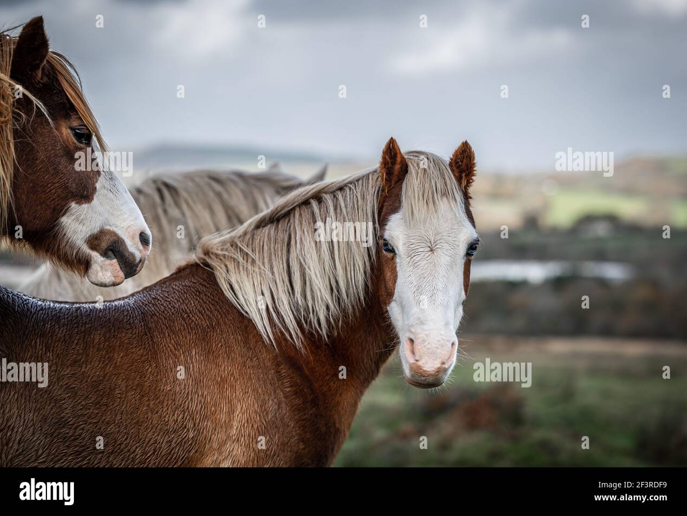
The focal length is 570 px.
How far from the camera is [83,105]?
3403 mm

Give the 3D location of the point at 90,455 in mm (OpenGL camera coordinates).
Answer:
(-1284, -1001, -2888)

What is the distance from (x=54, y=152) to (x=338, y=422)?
2.35 m

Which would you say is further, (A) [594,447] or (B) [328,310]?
(A) [594,447]

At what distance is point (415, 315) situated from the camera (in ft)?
10.1

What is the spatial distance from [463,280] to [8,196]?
2.63 m

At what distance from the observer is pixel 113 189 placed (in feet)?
11.1

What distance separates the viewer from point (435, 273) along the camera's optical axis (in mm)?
3117

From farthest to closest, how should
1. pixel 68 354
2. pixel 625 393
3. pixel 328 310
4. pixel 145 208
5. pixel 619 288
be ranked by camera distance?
pixel 619 288
pixel 625 393
pixel 145 208
pixel 328 310
pixel 68 354

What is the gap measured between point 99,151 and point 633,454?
15.1 m

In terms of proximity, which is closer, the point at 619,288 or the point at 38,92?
the point at 38,92

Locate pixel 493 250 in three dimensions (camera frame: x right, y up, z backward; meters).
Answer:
(7.72, 0.39, -29.25)

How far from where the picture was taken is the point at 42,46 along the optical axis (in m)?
3.28

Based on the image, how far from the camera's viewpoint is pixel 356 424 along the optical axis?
15.8m

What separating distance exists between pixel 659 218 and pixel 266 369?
30.0 metres

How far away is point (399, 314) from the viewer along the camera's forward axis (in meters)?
3.27

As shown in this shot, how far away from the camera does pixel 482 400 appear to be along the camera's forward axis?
56.0 ft

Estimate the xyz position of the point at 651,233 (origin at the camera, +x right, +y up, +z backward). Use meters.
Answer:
(16.04, 1.30, -29.63)

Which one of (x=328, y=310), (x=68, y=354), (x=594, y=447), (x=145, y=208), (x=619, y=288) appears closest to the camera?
(x=68, y=354)

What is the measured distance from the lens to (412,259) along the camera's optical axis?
319cm

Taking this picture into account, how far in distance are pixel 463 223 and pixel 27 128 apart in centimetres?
256

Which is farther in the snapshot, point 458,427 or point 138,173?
point 458,427

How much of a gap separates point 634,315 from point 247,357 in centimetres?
2541
